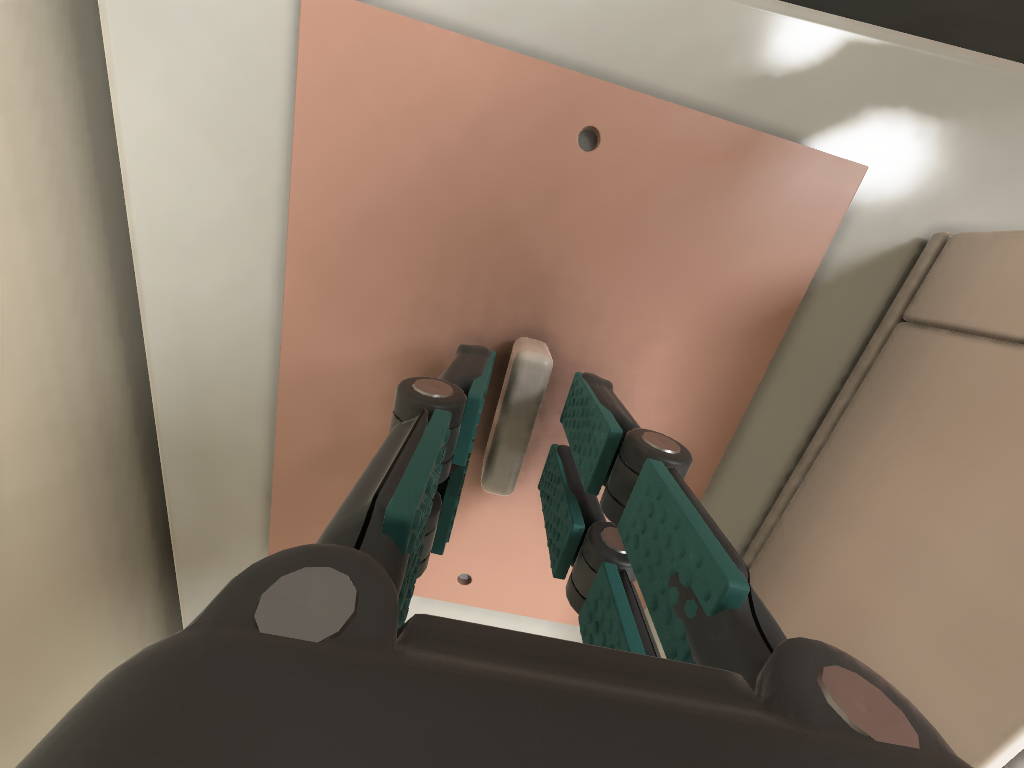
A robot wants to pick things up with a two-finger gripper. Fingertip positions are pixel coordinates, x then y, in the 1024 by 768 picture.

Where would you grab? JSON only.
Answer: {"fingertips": [[470, 397], [557, 417]]}

